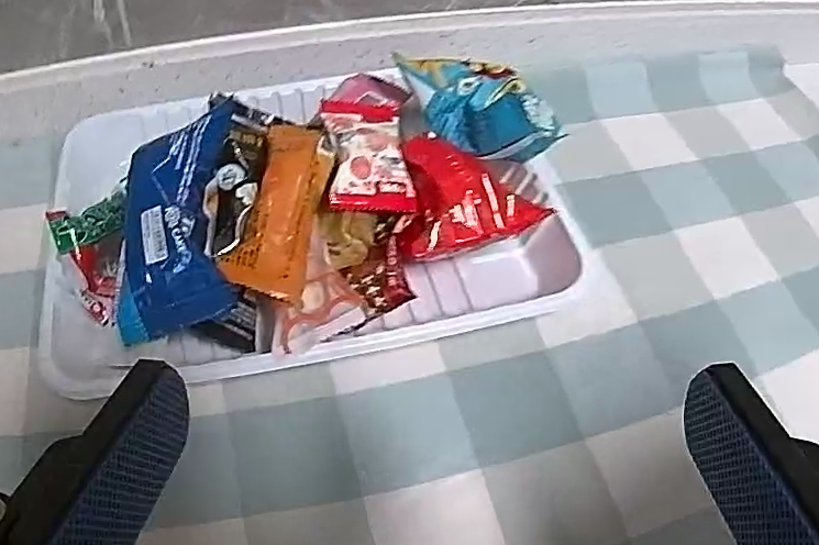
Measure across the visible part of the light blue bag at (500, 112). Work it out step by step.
Actual size ≈ 8.6 cm
Endpoints: (420, 102), (555, 119)
Size in pixels = √((555 − 420)² + (119 − 102)²) = 136 px
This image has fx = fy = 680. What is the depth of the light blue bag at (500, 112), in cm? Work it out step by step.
Distance from the camera = focal length × actual size ÷ size in pixels = 680 × 8.6 ÷ 136 = 43.0 cm
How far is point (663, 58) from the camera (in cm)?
60.4
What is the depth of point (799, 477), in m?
0.077
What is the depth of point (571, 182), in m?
0.487
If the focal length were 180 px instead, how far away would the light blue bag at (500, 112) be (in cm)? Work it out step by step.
Distance from the camera = focal length × actual size ÷ size in pixels = 180 × 8.6 ÷ 136 = 11.4 cm
